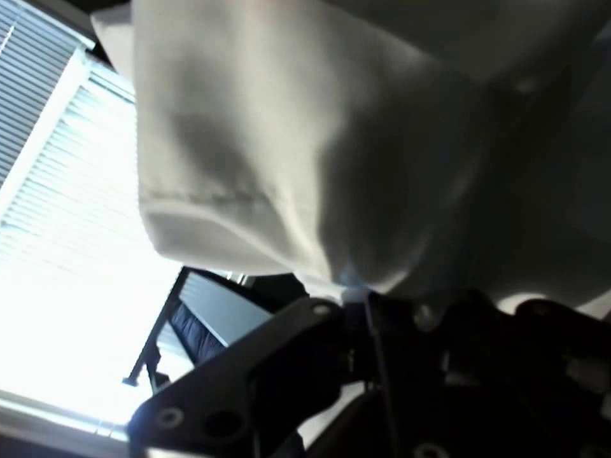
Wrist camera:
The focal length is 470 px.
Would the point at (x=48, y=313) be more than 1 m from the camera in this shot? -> Yes
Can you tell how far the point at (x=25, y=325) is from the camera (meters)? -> 1.55 m, roughly.
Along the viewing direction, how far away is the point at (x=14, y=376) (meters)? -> I'd estimate 1.55 m.
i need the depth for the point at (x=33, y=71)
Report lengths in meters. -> It's about 1.48 m away.
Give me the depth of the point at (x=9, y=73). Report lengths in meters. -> 1.46 m or so.
